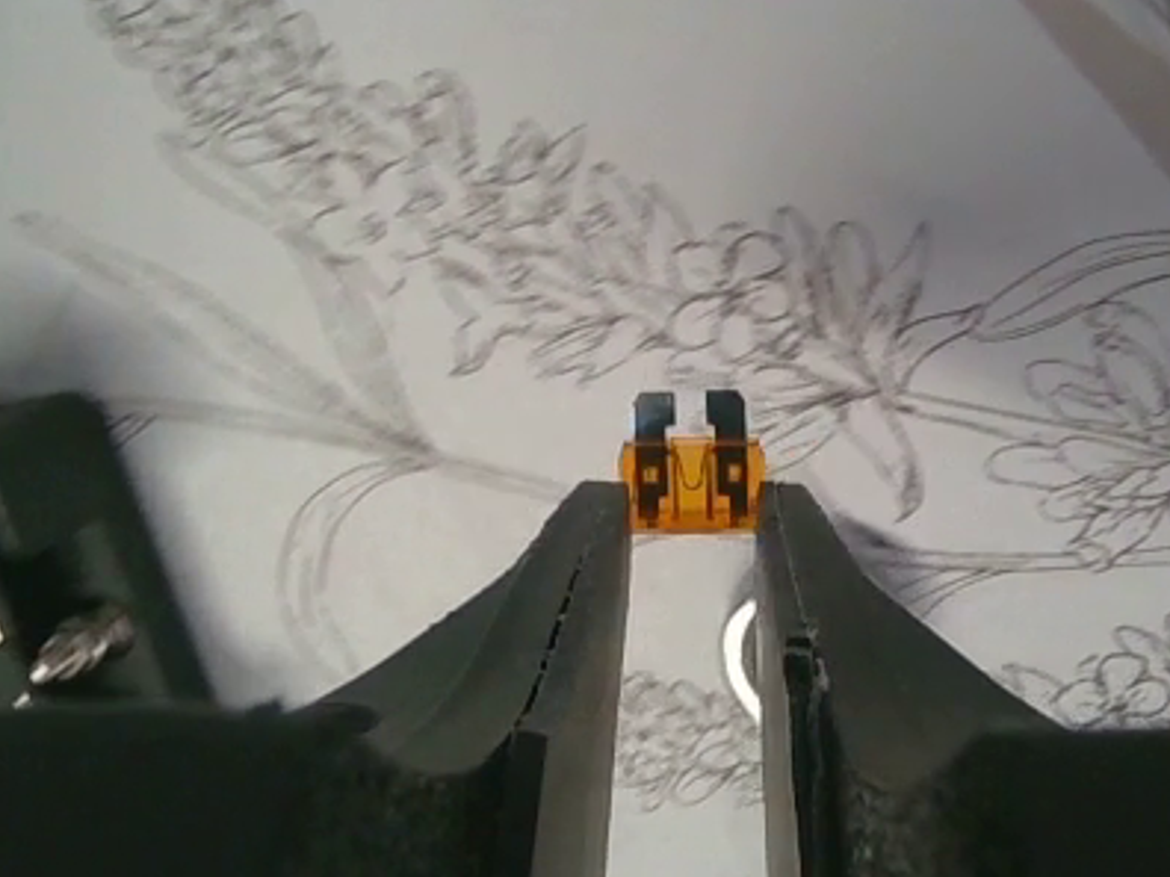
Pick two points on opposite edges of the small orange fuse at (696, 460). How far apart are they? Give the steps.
True size ≈ 1.8 cm
Endpoints: (621, 460), (763, 460)
Size in pixels = 763 − 621 = 142 px
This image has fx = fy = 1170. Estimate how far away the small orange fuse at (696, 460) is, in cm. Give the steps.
Depth = focal length × true size ÷ size in pixels = 1170 × 1.8 ÷ 142 = 14.8 cm
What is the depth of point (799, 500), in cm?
13.5
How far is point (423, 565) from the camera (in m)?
0.21
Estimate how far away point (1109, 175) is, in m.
0.18
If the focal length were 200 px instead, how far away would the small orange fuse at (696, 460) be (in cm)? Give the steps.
Depth = focal length × true size ÷ size in pixels = 200 × 1.8 ÷ 142 = 2.5 cm
